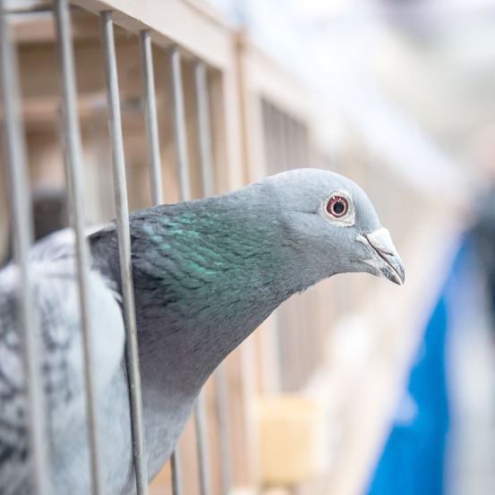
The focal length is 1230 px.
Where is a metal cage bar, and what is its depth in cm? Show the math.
Pixel: (151, 117)
Edges: (144, 29), (157, 203)
Size in pixels = sqrt((157 - 144)^2 + (203 - 29)^2) = 174 px
Actual size: about 5.8 cm
Depth = focal length * actual size / size in pixels = 1230 * 5.8 / 174 = 41.0 cm
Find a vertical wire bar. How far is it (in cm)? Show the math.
Pixel: (124, 251)
Edges: (106, 11), (142, 494)
Size in pixels = sqrt((142 - 106)^2 + (494 - 11)^2) = 484 px
Actual size: about 15.5 cm
Depth = focal length * actual size / size in pixels = 1230 * 15.5 / 484 = 39.4 cm
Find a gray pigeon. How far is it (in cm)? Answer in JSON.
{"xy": [175, 316], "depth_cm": 40.1}
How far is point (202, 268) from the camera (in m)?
0.398
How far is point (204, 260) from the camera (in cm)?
39.8
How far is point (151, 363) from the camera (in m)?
0.406
